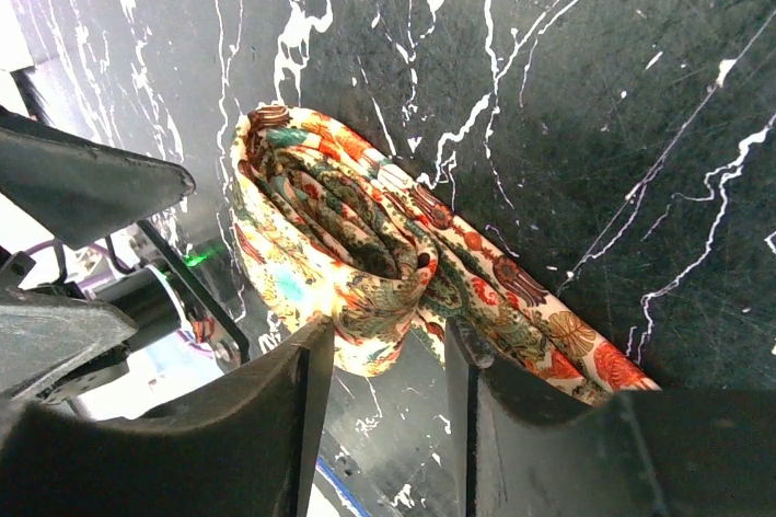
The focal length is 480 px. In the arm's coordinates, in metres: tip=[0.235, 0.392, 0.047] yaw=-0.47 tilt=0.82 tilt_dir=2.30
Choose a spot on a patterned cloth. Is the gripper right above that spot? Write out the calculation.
Patterned cloth: pixel (360, 252)
Where the gripper would land: (386, 323)
Gap right in the picture ≈ -0.016 m
Gap up in the picture ≈ 0.018 m
Picture right, in the arm's axes = (cos(yaw), sin(yaw)) = (cos(-0.47), sin(-0.47)) = (0.892, -0.453)
Picture up, in the arm's axes = (-sin(yaw), cos(yaw)) = (0.453, 0.892)
Move = gap right × picture right + gap up × picture up = -0.016 × (0.892, -0.453) + 0.018 × (0.453, 0.892) = (-0.006, 0.023) m
Target = tip + move = (0.235, 0.392) + (-0.006, 0.023) = (0.229, 0.415) m
Length of the move = √((-0.006)² + 0.023²) = 0.024 m
Lined up (within 0.02 m)? 0.024 ≥ 0.02, so no
